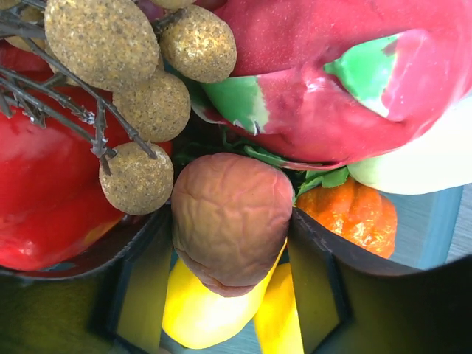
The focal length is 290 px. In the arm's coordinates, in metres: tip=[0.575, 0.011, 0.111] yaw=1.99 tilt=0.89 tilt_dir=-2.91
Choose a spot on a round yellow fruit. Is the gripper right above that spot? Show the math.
Round yellow fruit: at (276, 318)
Where the gripper would land: (230, 214)
Error right in the image: about 0.034 m
Error up in the image: about -0.069 m
Image right, in the arm's axes = (cos(yaw), sin(yaw)) = (cos(1.99), sin(1.99)) = (-0.407, 0.913)
Image up, in the arm's axes = (-sin(yaw), cos(yaw)) = (-0.913, -0.407)
Move = error right * image right + error up * image up = 0.034 * (-0.407, 0.913) + (-0.069) * (-0.913, -0.407) = (0.049, 0.059) m
New position = tip + move = (0.575, 0.011) + (0.049, 0.059) = (0.624, 0.070) m
Distance to move = sqrt(0.049^2 + 0.059^2) = 0.077 m
Lined up (within 0.02 m)? 0.077 >= 0.02, so no
